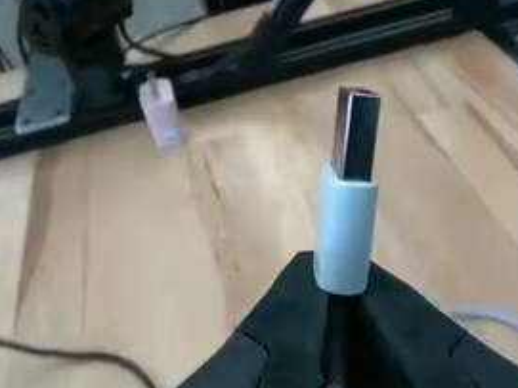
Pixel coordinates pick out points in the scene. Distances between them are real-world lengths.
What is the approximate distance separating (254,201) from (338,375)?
1.225ft

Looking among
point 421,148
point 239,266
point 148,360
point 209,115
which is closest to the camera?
point 148,360

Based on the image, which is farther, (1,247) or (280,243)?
(1,247)

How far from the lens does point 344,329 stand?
91mm

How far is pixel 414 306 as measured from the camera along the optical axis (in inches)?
3.24

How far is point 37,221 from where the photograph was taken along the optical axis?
50.1 cm

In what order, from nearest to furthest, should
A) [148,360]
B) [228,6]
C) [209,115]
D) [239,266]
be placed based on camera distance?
1. [148,360]
2. [239,266]
3. [209,115]
4. [228,6]

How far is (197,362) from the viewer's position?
36.7cm

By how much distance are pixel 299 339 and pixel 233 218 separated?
386 mm

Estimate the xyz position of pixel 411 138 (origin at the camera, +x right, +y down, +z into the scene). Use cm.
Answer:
(12.2, -4.4, 48.9)

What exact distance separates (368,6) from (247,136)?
218 millimetres

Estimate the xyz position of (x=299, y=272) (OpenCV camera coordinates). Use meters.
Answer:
(0.006, 0.012, 0.097)

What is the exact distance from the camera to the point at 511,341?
1.102 feet

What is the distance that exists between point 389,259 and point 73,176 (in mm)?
286

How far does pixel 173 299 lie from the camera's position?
408 mm

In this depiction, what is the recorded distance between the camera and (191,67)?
0.61 metres

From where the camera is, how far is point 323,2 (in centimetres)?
70.6

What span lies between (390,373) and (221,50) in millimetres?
581

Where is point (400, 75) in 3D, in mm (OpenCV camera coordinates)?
(130, -109, 562)

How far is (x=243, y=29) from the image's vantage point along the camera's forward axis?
27.03 inches

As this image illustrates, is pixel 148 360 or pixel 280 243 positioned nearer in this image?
pixel 148 360

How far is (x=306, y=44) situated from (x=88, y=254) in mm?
311

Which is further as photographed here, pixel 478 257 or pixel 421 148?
pixel 421 148
